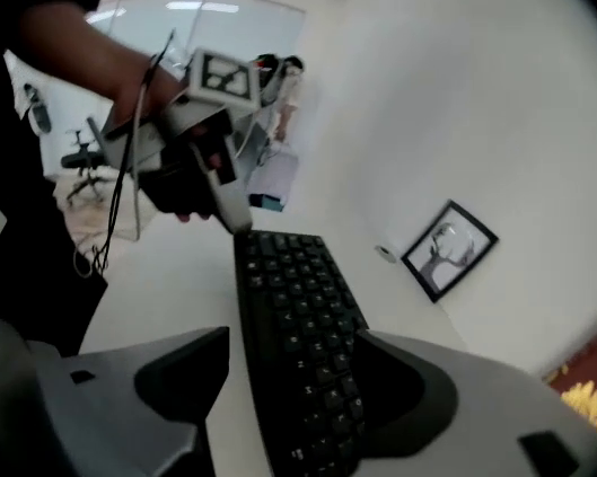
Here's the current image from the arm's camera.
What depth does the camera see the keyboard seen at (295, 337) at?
Approximately 128 millimeters.
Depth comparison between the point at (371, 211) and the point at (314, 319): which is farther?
The point at (371, 211).
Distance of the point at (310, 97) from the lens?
Approximately 1456 millimeters.
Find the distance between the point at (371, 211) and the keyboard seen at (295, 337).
Approximately 589 millimeters.
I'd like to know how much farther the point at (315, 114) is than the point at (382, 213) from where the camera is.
Approximately 726 millimeters.
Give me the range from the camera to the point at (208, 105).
Approximately 109 millimeters.
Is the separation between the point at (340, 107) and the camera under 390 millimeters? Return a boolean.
False
